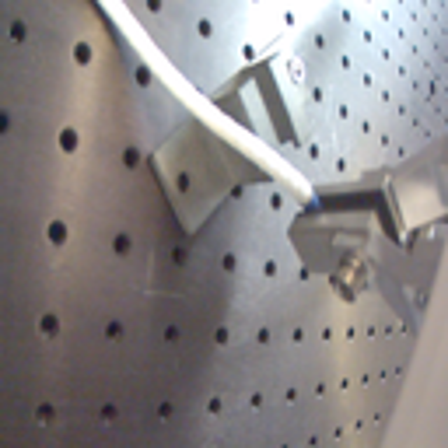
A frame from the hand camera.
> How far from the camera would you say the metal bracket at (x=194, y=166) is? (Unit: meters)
The metal bracket at (x=194, y=166) sits about 0.144m away.
